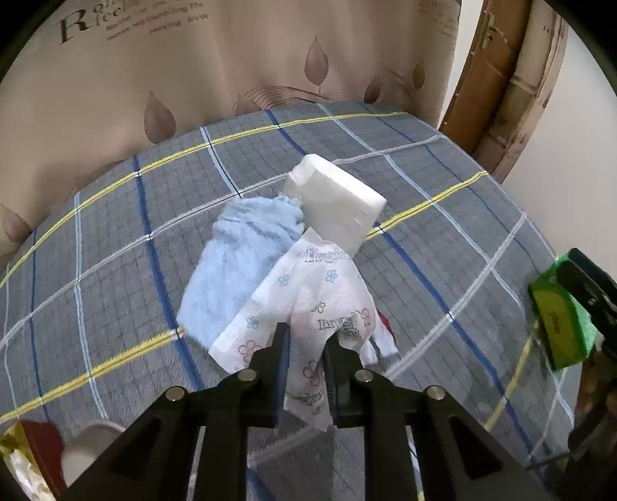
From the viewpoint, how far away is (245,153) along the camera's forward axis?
0.877 feet

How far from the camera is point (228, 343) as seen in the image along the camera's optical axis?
12.1 cm

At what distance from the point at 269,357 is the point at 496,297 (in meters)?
0.247

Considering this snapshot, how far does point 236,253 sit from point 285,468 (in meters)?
0.147

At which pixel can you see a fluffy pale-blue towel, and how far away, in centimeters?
(239, 262), 13.4 centimeters

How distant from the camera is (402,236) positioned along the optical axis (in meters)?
0.223

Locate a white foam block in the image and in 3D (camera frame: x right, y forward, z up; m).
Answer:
(335, 196), at (0.020, 0.147, 0.045)

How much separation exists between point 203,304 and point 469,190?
0.373 meters

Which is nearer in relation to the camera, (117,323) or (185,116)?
(117,323)

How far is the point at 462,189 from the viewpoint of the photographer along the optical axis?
0.925 ft

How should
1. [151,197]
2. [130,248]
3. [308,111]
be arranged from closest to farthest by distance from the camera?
[130,248] → [151,197] → [308,111]

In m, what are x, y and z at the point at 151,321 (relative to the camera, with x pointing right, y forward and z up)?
(-0.124, 0.159, -0.045)

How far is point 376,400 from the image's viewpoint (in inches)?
2.40

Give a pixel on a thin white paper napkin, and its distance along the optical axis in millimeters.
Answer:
[308, 304], 119 millimeters

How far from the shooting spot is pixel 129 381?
132 millimetres

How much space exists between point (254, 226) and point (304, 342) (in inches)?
2.87

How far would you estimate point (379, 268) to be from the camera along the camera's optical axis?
0.201 meters

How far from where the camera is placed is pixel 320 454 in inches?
4.81

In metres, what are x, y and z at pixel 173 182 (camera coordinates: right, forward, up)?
(-0.153, 0.234, 0.098)

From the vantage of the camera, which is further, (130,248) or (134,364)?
(130,248)
